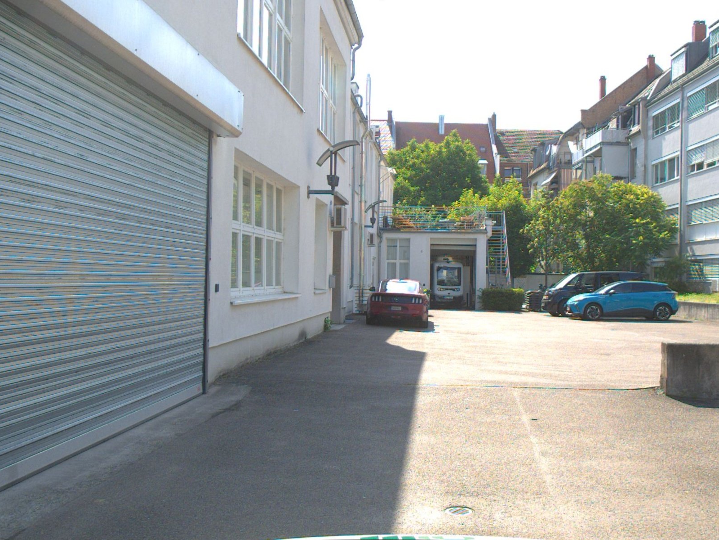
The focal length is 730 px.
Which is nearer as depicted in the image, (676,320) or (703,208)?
(676,320)

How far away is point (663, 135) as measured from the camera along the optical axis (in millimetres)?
45870

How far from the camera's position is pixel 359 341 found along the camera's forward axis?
15802 mm

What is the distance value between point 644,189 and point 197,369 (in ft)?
130

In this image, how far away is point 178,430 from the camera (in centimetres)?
722

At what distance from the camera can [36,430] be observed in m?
5.47

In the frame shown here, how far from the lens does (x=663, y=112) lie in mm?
46192

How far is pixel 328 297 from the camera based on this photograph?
18649mm

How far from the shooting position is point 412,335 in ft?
58.2

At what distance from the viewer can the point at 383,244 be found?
1520 inches

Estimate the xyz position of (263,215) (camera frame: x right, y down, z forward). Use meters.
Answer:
(-1.78, -0.95, 13.45)

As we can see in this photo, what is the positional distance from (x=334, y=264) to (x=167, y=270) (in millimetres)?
11577

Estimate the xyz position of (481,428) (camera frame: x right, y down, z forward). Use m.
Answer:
(1.22, 1.50, 7.22)

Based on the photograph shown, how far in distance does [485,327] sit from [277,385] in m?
13.4

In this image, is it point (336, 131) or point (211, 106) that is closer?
point (211, 106)

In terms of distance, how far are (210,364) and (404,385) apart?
2.53 m

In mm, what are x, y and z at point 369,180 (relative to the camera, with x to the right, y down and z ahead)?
(497, -4145, 35380)

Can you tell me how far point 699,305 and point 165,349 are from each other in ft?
86.3

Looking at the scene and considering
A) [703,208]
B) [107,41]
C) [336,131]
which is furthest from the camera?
[703,208]

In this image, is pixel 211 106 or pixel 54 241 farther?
pixel 211 106

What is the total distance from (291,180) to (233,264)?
428 cm

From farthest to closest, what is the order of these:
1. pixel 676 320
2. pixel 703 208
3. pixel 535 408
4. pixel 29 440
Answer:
pixel 703 208 > pixel 676 320 > pixel 535 408 > pixel 29 440

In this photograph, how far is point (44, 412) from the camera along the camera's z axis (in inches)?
217
